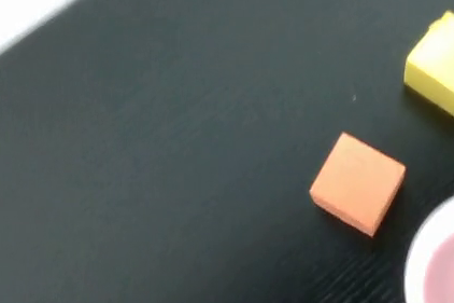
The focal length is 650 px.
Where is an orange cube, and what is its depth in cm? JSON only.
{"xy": [357, 182], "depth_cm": 33.4}
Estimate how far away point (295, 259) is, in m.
0.38
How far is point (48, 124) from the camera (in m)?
0.44
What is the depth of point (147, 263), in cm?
39.0
